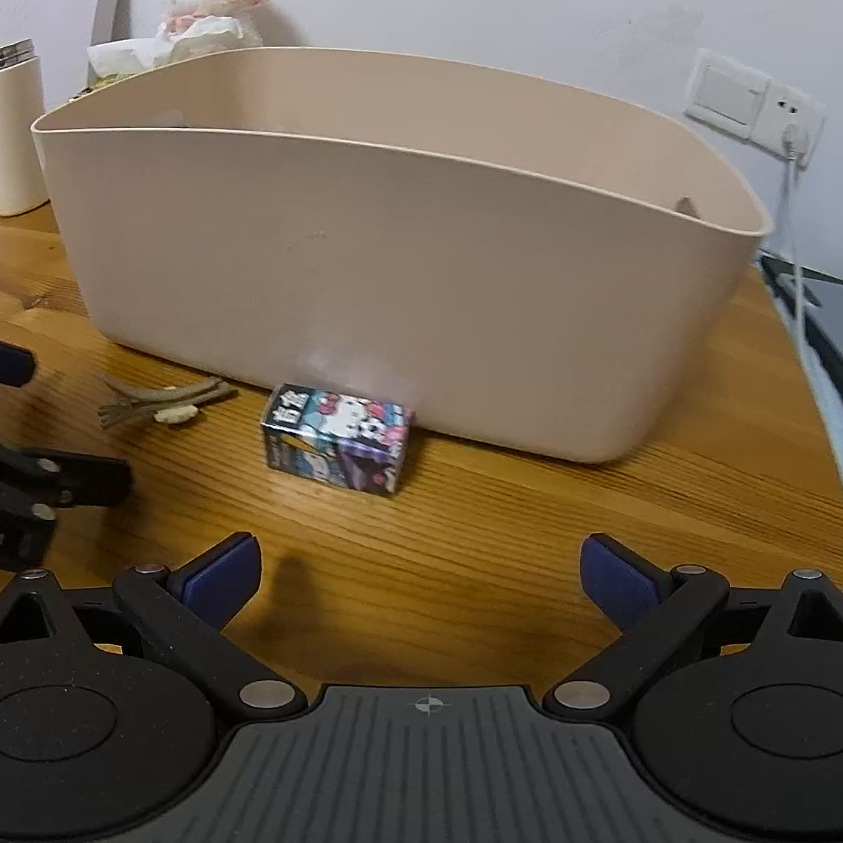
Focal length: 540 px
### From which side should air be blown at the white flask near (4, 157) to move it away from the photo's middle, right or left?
right

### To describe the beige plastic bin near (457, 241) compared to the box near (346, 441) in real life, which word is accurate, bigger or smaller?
bigger

